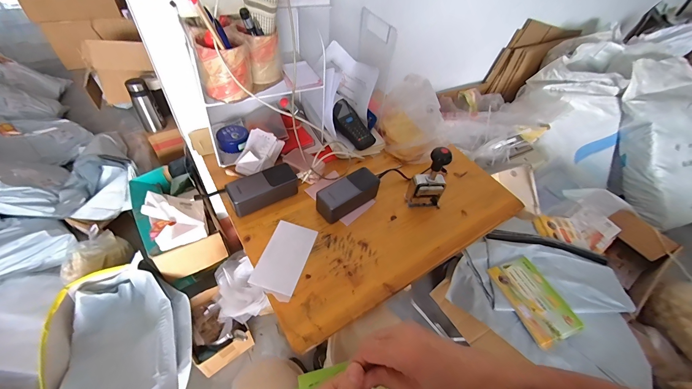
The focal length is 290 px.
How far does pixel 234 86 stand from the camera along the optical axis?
515mm

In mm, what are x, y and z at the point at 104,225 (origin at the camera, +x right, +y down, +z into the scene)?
(-803, 102, 973)

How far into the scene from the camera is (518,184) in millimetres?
995

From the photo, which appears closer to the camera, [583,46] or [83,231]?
[83,231]

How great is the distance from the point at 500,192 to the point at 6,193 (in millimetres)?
1409

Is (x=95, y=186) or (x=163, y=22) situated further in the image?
(x=95, y=186)

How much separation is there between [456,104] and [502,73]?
352 mm

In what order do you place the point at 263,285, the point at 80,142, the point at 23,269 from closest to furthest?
1. the point at 263,285
2. the point at 23,269
3. the point at 80,142

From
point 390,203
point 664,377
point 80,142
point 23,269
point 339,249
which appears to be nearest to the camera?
point 339,249

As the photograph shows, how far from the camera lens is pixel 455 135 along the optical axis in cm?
99.9

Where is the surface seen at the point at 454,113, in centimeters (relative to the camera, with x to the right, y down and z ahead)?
(47.6, -35.7, 128.7)

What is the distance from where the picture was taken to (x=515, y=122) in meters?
1.23

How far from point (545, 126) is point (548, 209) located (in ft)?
1.15

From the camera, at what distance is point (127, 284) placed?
34.63 inches

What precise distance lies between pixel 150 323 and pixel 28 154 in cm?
88.1

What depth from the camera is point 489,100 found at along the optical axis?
4.660ft

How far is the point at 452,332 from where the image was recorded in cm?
92.2

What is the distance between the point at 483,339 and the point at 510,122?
0.89 meters

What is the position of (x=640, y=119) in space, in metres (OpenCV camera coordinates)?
(1.176, -0.302, 1.171)

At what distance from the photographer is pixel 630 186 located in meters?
1.25

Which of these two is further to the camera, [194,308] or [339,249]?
[194,308]

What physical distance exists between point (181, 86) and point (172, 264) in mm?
503

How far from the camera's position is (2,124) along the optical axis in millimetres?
1158
